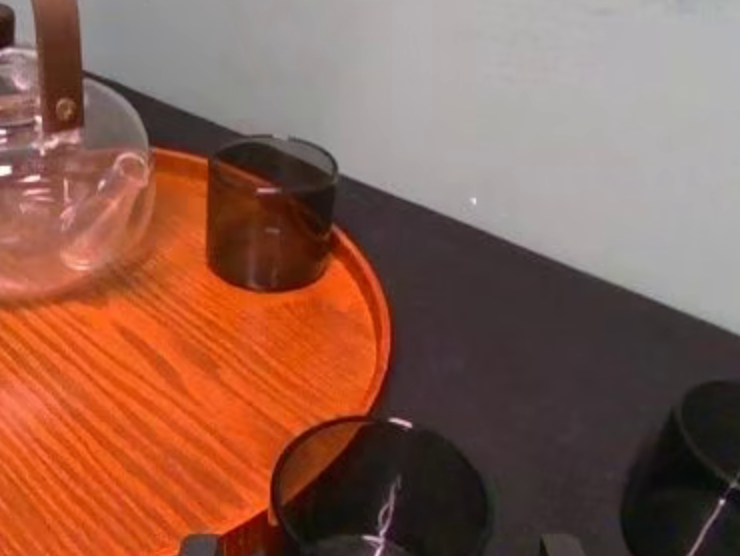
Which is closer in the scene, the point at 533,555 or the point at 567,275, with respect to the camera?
the point at 533,555

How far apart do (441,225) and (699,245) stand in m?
0.155

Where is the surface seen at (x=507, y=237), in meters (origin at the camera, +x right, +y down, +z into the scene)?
(0.089, -0.026, 0.521)

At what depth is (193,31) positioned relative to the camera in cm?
60.2

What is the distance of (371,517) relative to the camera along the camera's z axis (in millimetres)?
279

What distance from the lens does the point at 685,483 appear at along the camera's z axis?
27.0 cm

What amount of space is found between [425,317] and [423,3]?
203 mm

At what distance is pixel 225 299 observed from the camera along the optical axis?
0.403m

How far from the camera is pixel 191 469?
0.982 feet

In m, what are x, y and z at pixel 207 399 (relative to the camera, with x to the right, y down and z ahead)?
(-0.070, 0.052, 0.336)

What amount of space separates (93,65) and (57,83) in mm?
380

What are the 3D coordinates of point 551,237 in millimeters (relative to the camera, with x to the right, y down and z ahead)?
(114, -25, 504)

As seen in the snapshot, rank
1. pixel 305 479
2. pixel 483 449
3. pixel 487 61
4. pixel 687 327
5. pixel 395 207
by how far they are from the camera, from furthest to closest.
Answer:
1. pixel 395 207
2. pixel 487 61
3. pixel 687 327
4. pixel 483 449
5. pixel 305 479

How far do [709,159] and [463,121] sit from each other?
0.149m

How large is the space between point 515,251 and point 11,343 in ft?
0.971

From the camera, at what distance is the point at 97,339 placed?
1.179 ft

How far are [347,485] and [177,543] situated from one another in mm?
63

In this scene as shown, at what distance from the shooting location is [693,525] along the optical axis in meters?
0.270

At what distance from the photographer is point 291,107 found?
1.898 ft

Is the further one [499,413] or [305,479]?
[499,413]

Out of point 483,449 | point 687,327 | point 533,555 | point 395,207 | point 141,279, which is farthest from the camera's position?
point 395,207

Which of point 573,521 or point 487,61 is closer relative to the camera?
point 573,521

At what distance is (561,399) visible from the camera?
0.375m
